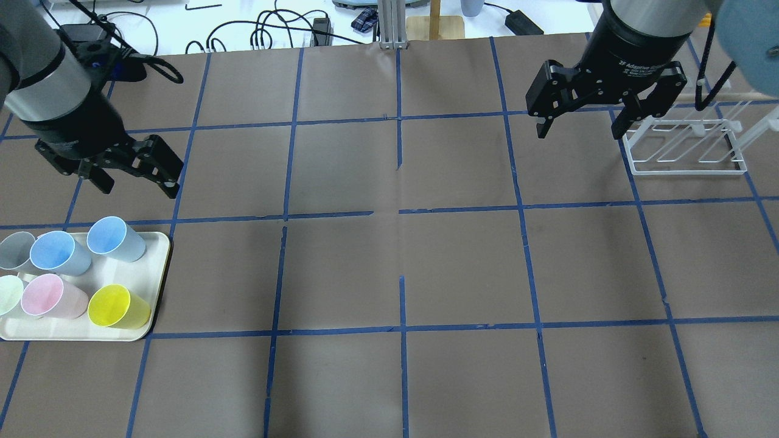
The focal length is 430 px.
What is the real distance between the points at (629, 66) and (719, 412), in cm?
64.8
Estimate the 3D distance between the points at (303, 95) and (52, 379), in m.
0.76
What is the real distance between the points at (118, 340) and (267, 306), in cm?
28.2
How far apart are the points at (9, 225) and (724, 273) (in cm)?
146.4
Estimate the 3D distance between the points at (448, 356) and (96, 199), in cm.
82.8
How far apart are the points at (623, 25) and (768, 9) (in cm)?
15.7
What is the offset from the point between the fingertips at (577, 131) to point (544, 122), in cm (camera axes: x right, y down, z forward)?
-5.0, -0.6, -2.5
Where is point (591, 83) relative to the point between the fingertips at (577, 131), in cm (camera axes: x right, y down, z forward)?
-2.6, -3.1, -9.0
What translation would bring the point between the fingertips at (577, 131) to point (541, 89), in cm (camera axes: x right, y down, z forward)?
-7.2, -2.8, -7.8
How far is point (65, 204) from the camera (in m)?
0.94
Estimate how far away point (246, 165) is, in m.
0.95
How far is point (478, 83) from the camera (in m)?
1.01
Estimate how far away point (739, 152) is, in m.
0.88
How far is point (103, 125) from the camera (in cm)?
44.5
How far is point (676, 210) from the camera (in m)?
0.85
